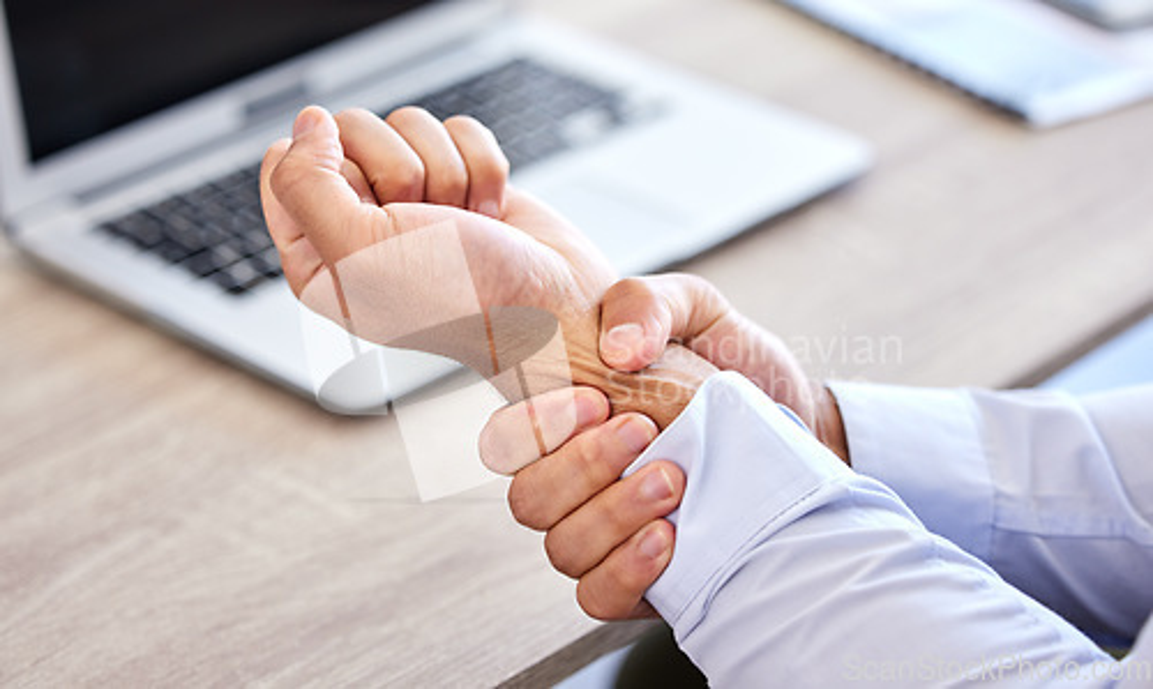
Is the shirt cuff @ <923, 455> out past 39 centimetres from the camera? yes
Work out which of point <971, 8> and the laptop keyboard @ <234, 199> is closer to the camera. the laptop keyboard @ <234, 199>
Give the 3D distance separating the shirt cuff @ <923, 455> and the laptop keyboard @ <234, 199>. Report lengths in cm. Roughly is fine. around 36 centimetres
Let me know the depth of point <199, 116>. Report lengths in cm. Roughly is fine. around 101 centimetres
